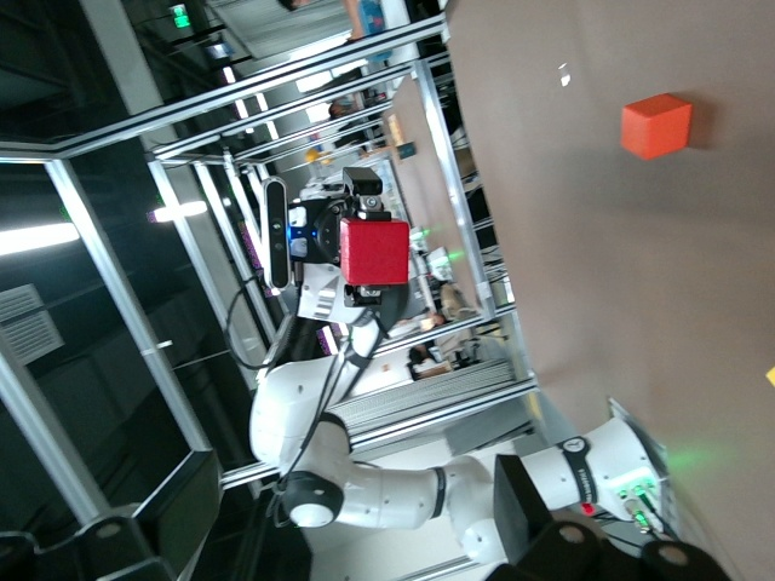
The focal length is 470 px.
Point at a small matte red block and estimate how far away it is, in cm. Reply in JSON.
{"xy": [655, 121], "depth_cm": 50.2}
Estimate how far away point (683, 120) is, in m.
0.503
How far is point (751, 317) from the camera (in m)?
0.511
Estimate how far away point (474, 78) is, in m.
1.210
